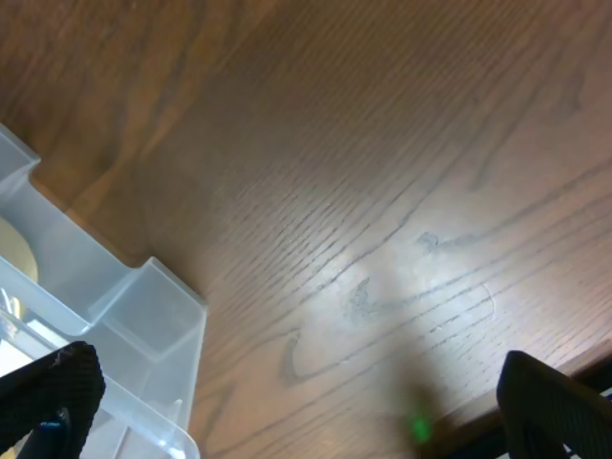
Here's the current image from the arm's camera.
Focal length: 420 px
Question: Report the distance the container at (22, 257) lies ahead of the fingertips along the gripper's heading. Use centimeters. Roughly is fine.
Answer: 20

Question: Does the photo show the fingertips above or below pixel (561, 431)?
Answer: above

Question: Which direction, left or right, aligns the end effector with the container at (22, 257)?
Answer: left

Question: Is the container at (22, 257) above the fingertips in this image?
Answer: yes

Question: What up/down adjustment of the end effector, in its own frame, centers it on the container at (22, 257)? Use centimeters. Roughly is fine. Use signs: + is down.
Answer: 8

